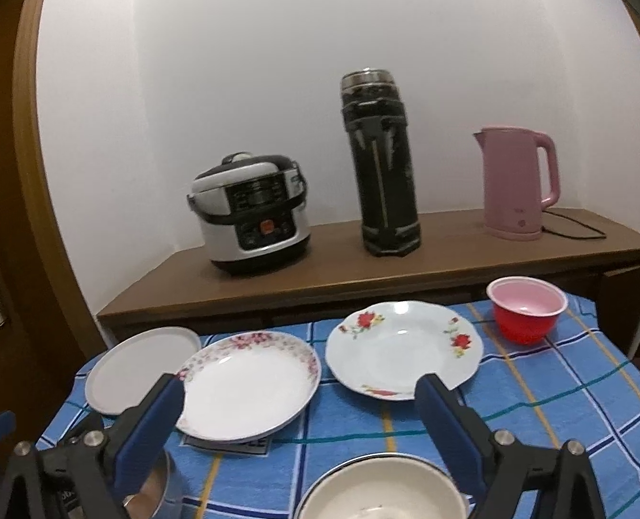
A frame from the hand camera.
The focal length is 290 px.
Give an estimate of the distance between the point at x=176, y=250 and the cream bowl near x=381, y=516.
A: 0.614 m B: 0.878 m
B: 0.878 m
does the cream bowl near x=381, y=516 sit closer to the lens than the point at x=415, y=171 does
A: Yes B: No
A: Yes
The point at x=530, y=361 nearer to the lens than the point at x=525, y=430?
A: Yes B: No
B: No
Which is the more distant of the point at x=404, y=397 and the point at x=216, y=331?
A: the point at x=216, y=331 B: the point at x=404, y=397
A: the point at x=216, y=331
